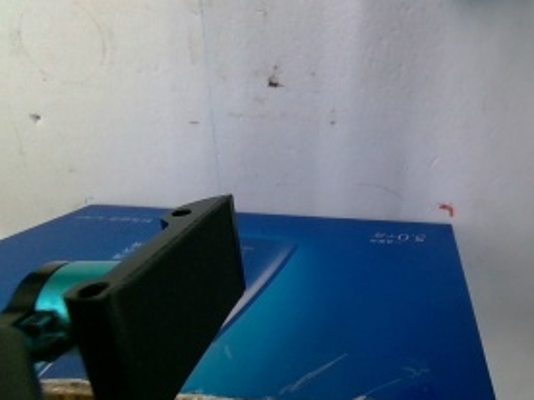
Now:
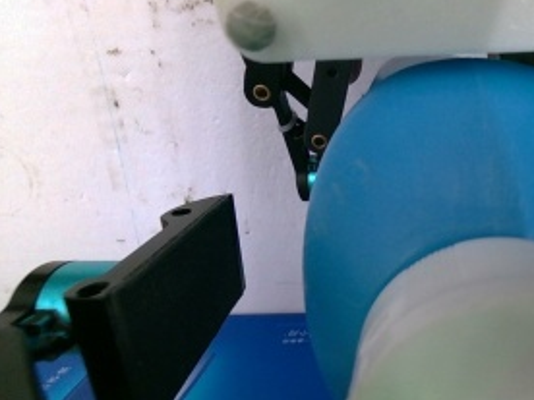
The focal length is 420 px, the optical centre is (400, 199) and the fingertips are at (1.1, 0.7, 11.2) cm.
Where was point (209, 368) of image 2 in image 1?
[287, 266]
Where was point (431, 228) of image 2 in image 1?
out of view
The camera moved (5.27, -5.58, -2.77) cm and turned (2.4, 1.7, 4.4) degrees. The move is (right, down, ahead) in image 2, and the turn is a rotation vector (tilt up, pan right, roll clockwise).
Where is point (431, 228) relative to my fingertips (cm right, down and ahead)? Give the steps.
In image 1: out of view, so can't triangulate
Depth ≈ 8.1 cm
Right of the camera = (x - centre x) * depth / focal length = (431 - 400) * 8.1 / 420 = 0.6 cm
Down from the camera = (y - centre y) * depth / focal length = (228 - 199) * 8.1 / 420 = 0.6 cm
From the fingertips = (right, down, depth) - fingertips = (0.6, 0.6, 8.1) - (1.1, 0.7, 11.2) = (-0.5, -0.1, -3.1) cm
Between the fingers? maybe
